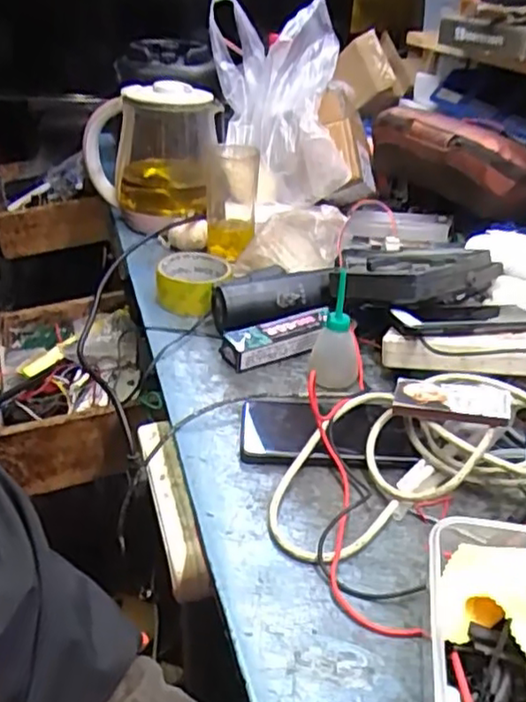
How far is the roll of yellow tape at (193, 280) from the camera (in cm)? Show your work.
Endpoints: (155, 275), (231, 275)
Real size ≈ 8.8 cm
Size in the image = 231 - 155 = 76 px
Focal length ≈ 670 px
Distance from the camera = focal length · real size / size in the image = 670 · 8.8 / 76 = 77.6 cm
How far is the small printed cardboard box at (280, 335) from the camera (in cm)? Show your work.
Endpoints: (220, 353), (325, 325)
Real size ≈ 11.3 cm
Size in the image = √((325 - 220)² + (353 - 325)²) = 109 px
Distance from the camera = focal length · real size / size in the image = 670 · 11.3 / 109 = 69.5 cm
